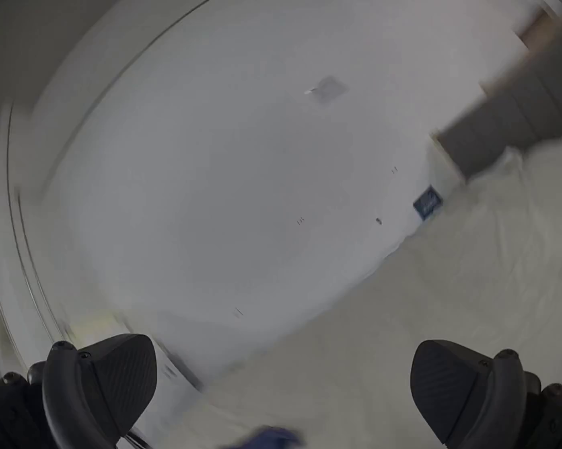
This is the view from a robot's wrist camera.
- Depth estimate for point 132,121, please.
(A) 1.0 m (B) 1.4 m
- (B)
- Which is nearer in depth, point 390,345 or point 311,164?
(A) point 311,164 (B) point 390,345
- (B)
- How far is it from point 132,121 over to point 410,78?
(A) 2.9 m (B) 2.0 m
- (B)
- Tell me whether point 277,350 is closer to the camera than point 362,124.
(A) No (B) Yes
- (B)
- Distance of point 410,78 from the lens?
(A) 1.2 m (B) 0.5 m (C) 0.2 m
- (A)
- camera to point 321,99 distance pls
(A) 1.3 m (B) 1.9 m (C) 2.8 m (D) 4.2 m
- (A)
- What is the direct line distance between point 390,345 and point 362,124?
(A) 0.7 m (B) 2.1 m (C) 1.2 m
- (C)
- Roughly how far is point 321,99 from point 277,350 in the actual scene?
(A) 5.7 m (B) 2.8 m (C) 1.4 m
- (C)
